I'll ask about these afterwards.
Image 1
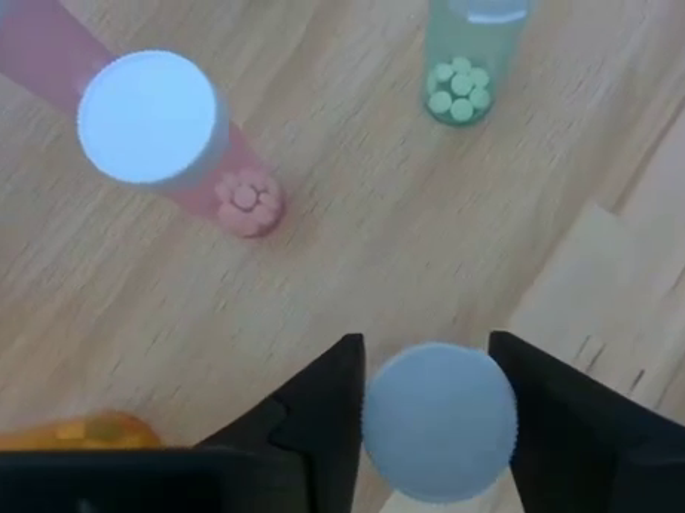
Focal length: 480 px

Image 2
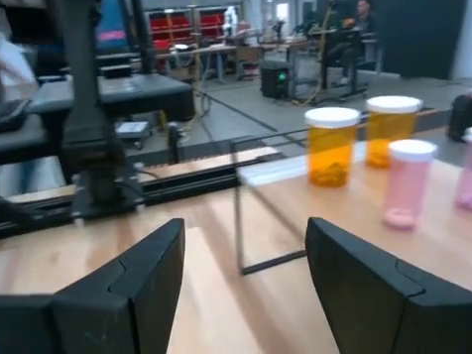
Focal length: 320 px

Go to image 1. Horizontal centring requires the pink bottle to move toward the right.
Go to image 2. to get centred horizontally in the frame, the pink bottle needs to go left.
